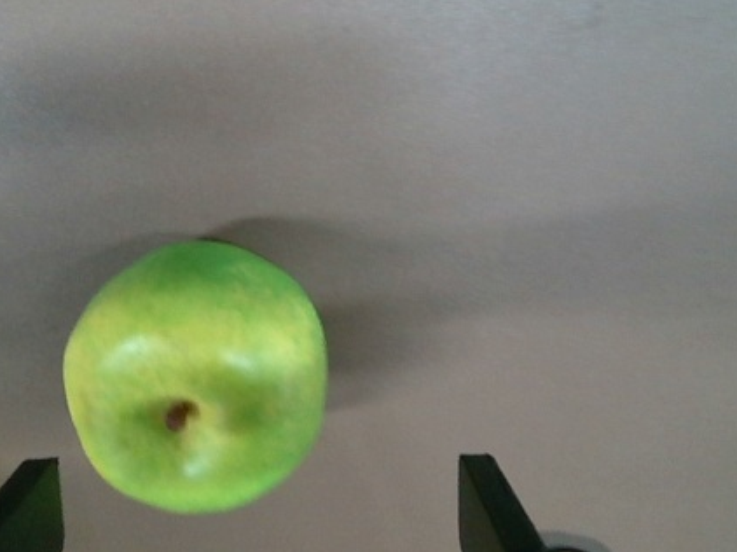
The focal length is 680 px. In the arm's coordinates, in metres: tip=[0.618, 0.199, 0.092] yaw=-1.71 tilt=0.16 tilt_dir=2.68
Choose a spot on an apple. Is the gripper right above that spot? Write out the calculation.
Apple: at (198, 355)
Where the gripper would land: (269, 408)
Gap right in the image ≈ -0.020 m
Gap up in the image ≈ 0.017 m
Image right, in the arm's axes = (cos(yaw), sin(yaw)) = (cos(-1.71), sin(-1.71)) = (-0.139, -0.990)
Image up, in the arm's axes = (-sin(yaw), cos(yaw)) = (0.990, -0.139)
Move = gap right * image right + gap up * image up = -0.020 * (-0.139, -0.990) + 0.017 * (0.990, -0.139) = (0.020, 0.017) m
Target = tip + move = (0.618, 0.199) + (0.020, 0.017) = (0.638, 0.216) m
Distance to move = sqrt(0.020^2 + 0.017^2) = 0.026 m
Lined up (within 0.02 m)? 0.026 >= 0.02, so no
